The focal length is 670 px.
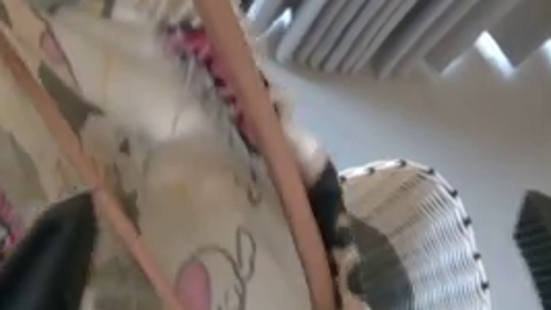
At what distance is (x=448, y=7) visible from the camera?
46.47 inches

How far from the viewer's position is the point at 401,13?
1.176m

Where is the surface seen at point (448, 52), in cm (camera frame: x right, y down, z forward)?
(33.1, -19.3, 132.1)

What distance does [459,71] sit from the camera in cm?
140.8

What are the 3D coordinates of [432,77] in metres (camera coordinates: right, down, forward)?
(0.315, -0.154, 1.384)

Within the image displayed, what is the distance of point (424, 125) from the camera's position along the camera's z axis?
1.339 metres

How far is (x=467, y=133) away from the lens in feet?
4.455

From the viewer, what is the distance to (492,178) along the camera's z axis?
1.338 m

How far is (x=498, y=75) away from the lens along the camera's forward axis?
1433 mm

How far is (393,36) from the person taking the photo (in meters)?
1.275

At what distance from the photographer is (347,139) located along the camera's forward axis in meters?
1.281
